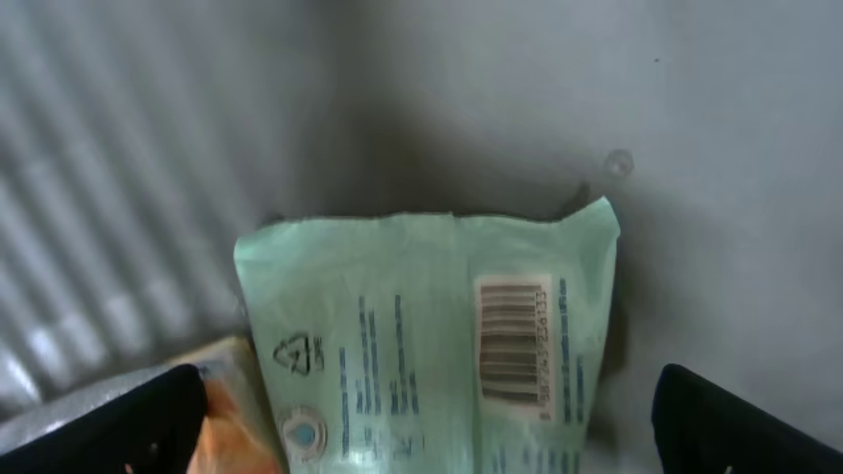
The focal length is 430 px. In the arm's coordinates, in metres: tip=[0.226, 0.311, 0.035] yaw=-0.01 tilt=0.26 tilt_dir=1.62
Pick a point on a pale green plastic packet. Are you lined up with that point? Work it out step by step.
Pale green plastic packet: pixel (397, 331)
Where the gripper would land: (419, 389)
Offset right in the picture ~ -0.004 m
Offset up in the picture ~ 0.015 m
Picture right, in the arm's axes = (cos(yaw), sin(yaw)) = (cos(-0.01), sin(-0.01)) = (1.000, -0.010)
Picture up, in the arm's axes = (-sin(yaw), cos(yaw)) = (0.010, 1.000)
Move = offset right * picture right + offset up * picture up = -0.004 * (1.000, -0.010) + 0.015 * (0.010, 1.000) = (-0.004, 0.015) m
Goal = tip + move = (0.226, 0.311) + (-0.004, 0.015) = (0.222, 0.326) m
Length of the move = sqrt((-0.004)**2 + 0.015**2) = 0.016 m
Lined up (within 0.02 m)? 0.016 < 0.02, so yes
